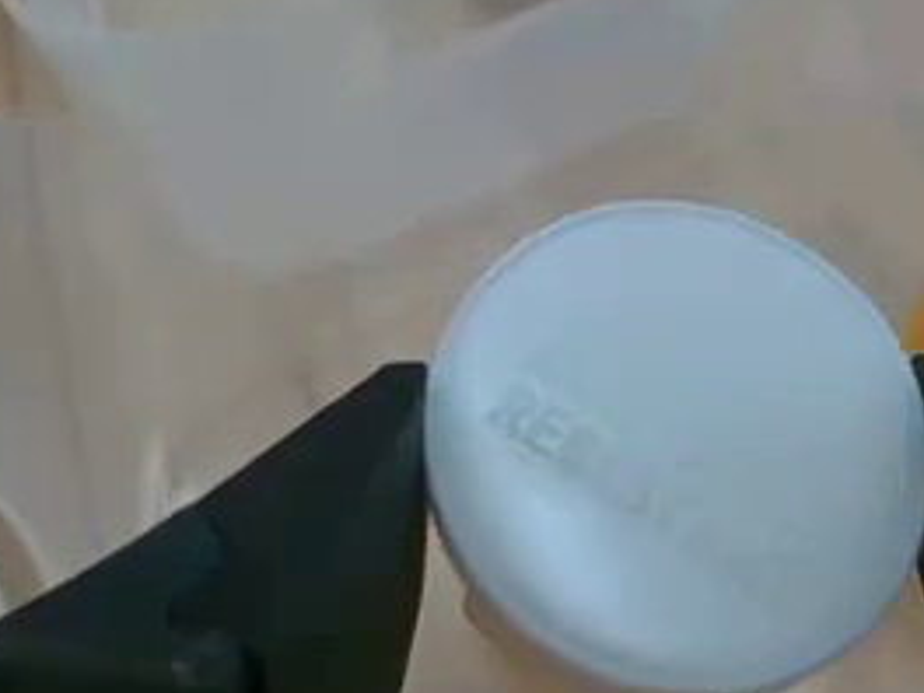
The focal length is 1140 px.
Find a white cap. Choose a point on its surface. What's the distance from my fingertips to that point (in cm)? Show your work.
Where the fingertips would meet: at (622, 396), depth: about 10.9 cm
White cap: at (673, 425), depth: about 9.9 cm
Ahead = object depth - fingertip depth = 9.9 - 10.9 = -1.0 cm
Right of the fingertips: about 0.3 cm
Down from the fingertips: about 0.1 cm
Distance = sqrt(ahead^2 + right^2 + down^2) = sqrt((-1.0)^2 + 0.3^2 + 0.1^2) = 1.0 cm
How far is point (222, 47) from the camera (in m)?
0.166
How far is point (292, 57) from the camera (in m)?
0.175
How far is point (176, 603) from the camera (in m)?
0.063
